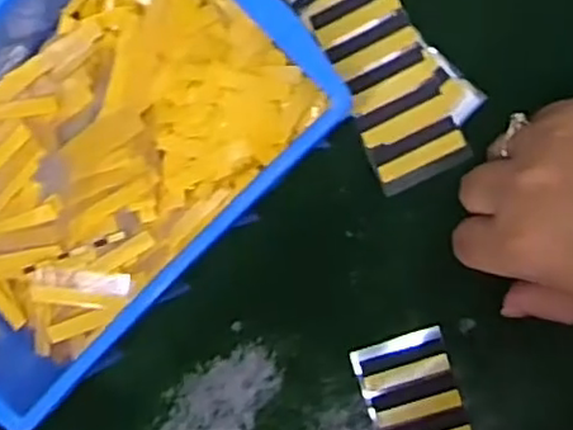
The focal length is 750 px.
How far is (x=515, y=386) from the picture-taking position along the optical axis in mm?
326

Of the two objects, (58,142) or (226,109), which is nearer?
(226,109)

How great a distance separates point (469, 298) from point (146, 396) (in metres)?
0.16

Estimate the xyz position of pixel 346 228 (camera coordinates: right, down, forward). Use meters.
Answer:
(0.028, 0.006, 0.342)

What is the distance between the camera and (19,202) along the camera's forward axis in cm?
34.2

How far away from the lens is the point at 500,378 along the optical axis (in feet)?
1.08

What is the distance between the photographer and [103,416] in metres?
0.38

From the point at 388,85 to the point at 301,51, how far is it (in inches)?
2.55

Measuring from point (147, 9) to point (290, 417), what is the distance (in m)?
0.19

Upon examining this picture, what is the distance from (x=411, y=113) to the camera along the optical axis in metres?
0.33

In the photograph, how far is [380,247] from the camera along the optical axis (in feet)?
1.11

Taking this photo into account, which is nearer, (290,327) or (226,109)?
(226,109)

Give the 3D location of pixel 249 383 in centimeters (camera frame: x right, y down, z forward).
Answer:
(-1.7, 8.0, 35.8)

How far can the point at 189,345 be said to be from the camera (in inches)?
14.33

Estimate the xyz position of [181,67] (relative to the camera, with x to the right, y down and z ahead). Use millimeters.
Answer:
(-44, -62, 323)

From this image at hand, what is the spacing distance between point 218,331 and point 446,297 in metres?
0.11

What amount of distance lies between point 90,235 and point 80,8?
9.9 cm

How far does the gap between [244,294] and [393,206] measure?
3.26 inches

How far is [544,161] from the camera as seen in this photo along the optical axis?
243mm

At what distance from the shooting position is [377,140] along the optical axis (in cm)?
33.3
